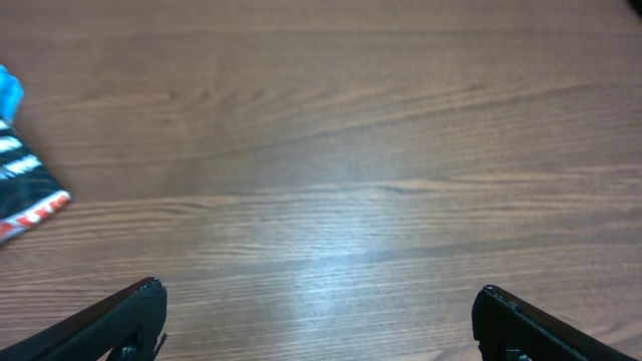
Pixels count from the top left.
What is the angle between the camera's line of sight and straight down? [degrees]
~23°
